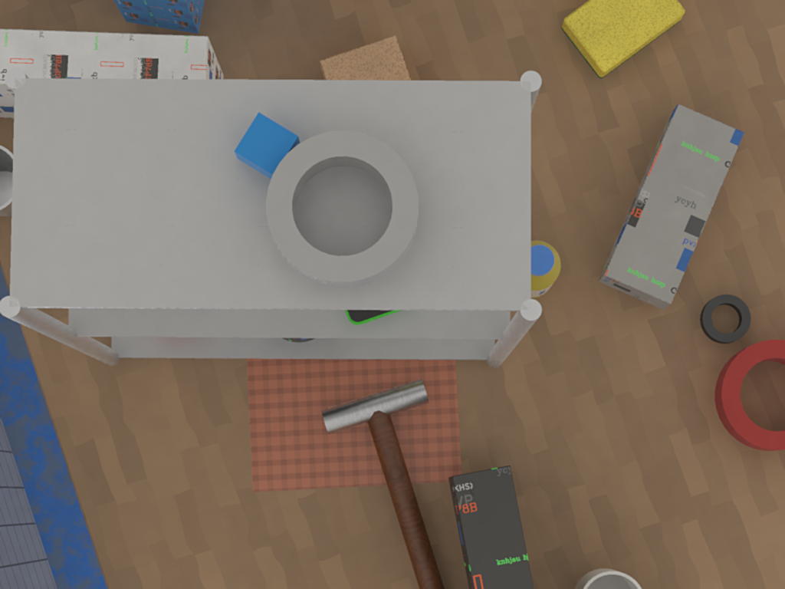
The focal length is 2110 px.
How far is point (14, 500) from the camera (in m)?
2.854
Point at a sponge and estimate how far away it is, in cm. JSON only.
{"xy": [618, 29], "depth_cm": 221.5}
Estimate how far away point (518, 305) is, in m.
1.627
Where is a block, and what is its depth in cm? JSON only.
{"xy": [265, 145], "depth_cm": 160.4}
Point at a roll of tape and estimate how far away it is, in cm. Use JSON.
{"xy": [737, 307], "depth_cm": 220.7}
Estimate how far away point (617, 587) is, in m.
2.194
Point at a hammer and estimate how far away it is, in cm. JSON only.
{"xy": [393, 465], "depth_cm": 218.5}
